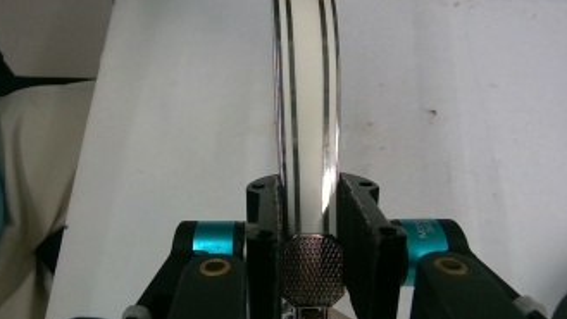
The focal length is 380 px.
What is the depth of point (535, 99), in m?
0.288
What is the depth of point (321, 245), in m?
0.092
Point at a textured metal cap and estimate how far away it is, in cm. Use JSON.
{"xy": [312, 250], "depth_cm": 9.2}
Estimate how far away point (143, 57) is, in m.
0.297
